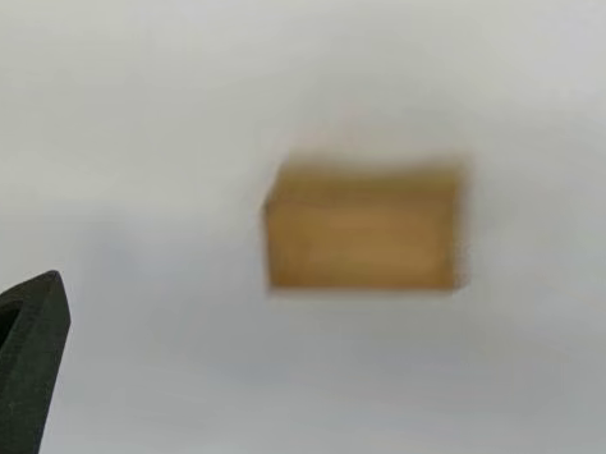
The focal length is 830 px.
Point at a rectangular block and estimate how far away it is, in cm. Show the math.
Position in the image: (359, 219)
Edge pixels: (265, 224), (458, 226)
Size in pixels = √((458 − 265)² + (226 − 224)²) = 193 px
Physical size ≈ 5.8 cm
Distance from the camera = focal length × physical size ÷ size in pixels = 830 × 5.8 ÷ 193 = 24.9 cm
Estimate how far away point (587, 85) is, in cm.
26.1
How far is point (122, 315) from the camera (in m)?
0.309
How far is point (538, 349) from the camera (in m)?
0.287
